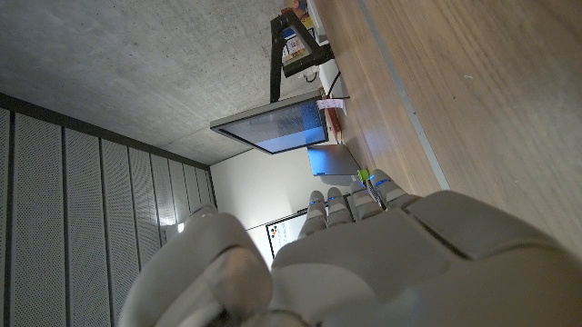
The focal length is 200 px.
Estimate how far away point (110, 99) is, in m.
1.303
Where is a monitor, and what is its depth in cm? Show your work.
Location: (282, 126)
Opposite edges: (235, 139), (324, 115)
Apparent size = √((324 - 235)² + (139 - 115)²) = 92 px
Actual size ≈ 35.2 cm
Distance from the camera = focal length · actual size / apparent size = 200 · 35.2 / 92 = 76.5 cm
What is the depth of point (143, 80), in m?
1.242
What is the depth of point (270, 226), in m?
2.149
